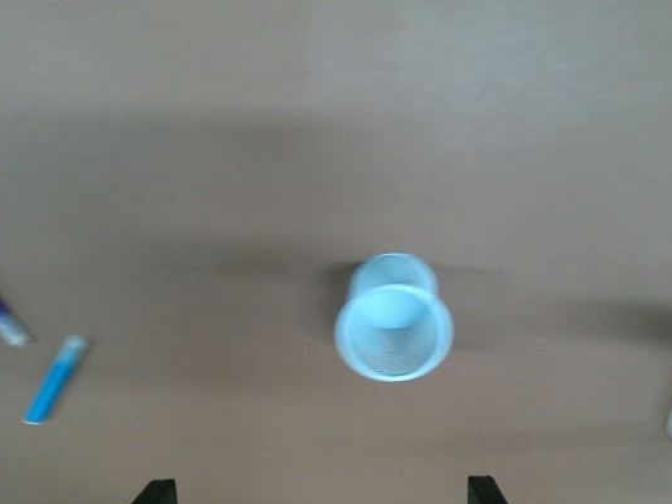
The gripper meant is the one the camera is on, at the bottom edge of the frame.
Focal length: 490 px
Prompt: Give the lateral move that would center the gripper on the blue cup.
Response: Right by 2.0 inches.

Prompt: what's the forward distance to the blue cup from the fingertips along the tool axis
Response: Roughly 13.2 inches.

